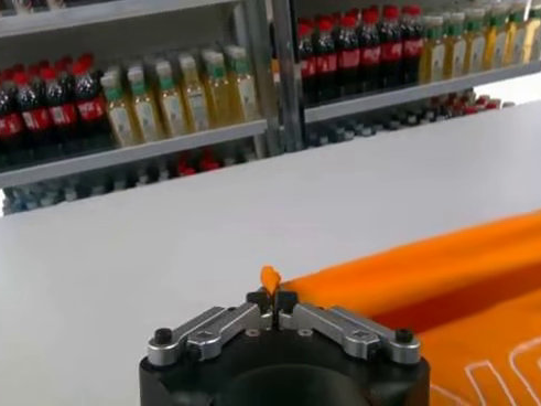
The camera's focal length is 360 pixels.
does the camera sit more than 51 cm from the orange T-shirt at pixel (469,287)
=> No.
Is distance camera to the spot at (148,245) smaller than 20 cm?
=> No.
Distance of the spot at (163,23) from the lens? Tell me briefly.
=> 119.3 cm, roughly.
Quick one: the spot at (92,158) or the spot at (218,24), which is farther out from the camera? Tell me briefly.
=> That's the spot at (218,24).
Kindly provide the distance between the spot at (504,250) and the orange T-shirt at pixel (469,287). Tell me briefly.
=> I'd say 5.7 cm.
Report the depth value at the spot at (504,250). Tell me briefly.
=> It's roughly 29.9 cm from the lens.
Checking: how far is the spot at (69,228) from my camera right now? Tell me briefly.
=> Maybe 43.3 cm.
